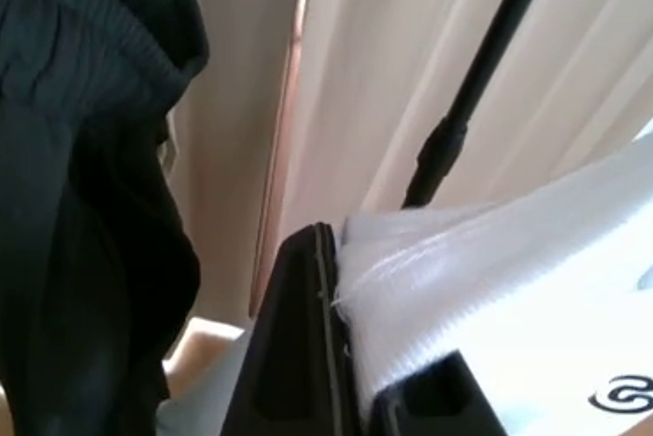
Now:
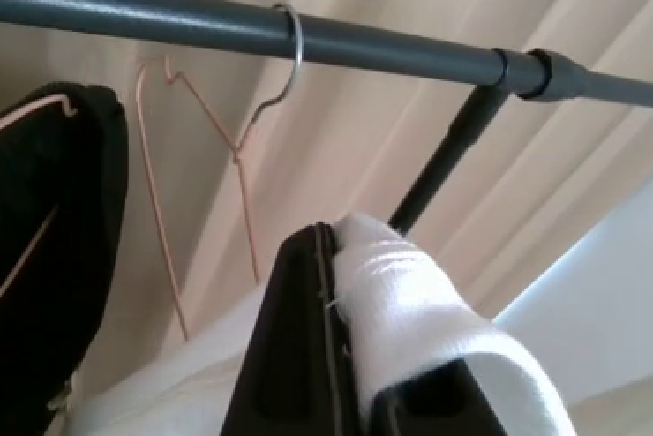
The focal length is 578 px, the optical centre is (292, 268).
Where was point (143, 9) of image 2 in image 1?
out of view
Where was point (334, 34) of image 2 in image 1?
out of view
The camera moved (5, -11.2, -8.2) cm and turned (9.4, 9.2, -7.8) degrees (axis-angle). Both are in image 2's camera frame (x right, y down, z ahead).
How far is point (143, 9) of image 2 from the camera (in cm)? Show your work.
Same point in image 1: out of view, so can't triangulate
Estimated depth ≈ 26.1 cm
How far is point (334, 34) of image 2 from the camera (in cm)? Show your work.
Same point in image 1: out of view, so can't triangulate
Estimated depth ≈ 30.9 cm
